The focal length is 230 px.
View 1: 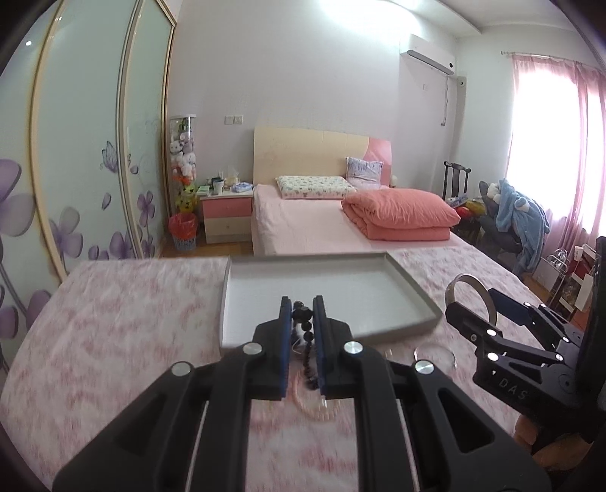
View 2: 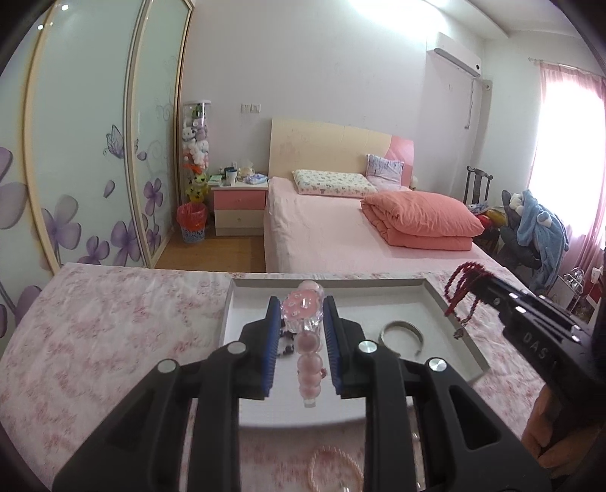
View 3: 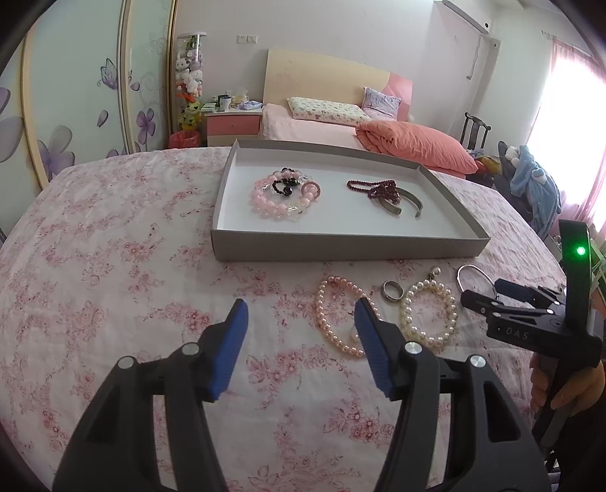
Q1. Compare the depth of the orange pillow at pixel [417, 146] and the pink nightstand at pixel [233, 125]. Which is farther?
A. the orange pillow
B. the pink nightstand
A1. B

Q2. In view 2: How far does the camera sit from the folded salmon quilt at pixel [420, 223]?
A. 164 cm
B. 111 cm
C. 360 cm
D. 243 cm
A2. B

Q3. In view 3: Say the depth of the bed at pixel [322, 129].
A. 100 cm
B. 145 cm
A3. B

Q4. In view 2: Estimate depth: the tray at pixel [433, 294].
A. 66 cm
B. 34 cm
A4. B

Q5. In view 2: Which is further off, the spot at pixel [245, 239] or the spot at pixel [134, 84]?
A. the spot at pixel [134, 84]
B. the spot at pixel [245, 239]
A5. B

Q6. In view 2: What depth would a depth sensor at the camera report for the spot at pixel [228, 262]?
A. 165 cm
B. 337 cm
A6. A

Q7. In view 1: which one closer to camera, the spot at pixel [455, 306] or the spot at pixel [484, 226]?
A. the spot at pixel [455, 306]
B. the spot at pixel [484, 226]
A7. A

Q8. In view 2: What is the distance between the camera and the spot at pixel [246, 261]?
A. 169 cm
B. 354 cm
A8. A

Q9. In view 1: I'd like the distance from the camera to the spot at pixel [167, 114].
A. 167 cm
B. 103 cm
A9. A

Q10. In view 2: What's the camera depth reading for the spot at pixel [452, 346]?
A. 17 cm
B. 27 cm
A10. B

